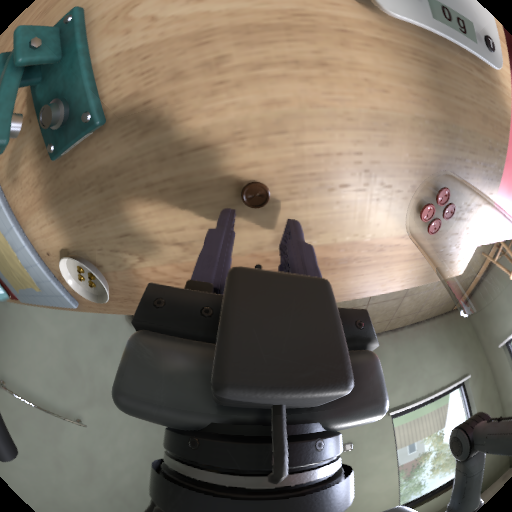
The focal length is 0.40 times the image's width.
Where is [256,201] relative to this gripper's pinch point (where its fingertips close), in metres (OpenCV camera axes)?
(-0.002, -0.022, 0.001)

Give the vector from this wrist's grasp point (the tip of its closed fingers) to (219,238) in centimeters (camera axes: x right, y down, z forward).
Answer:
(-2.3, 1.1, -4.2)

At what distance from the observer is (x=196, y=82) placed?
0.098m

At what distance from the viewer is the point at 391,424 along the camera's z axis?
1159 mm

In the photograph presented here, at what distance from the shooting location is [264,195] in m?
0.154

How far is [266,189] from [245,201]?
0.019 metres

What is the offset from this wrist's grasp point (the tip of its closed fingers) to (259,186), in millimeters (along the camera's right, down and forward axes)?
(1, -32, -7)

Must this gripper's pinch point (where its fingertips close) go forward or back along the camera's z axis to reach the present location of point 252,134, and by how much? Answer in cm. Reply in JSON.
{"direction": "back", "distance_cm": 3.2}

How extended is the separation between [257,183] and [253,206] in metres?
0.020

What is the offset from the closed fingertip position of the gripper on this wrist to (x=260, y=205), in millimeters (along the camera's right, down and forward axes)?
(1, -19, 3)

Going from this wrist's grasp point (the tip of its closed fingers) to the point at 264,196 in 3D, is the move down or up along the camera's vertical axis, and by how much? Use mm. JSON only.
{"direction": "up", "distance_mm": 26}

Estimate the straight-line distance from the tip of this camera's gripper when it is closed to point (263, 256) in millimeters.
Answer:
47

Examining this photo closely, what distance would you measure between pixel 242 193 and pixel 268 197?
0.067ft

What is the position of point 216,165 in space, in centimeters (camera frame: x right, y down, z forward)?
(-3.0, -6.8, 14.1)

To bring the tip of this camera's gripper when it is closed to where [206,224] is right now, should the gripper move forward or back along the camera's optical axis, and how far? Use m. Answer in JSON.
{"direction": "forward", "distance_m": 0.019}

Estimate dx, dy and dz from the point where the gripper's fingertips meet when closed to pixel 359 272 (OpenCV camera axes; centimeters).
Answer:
(11.6, 4.0, 5.5)

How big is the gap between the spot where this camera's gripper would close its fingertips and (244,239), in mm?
32

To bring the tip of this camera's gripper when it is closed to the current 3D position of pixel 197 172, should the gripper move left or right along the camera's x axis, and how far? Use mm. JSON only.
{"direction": "left", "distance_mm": 47}

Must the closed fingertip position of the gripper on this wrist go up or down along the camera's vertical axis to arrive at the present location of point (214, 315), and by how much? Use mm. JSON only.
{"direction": "down", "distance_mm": 42}

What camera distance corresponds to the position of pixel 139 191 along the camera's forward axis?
152 mm
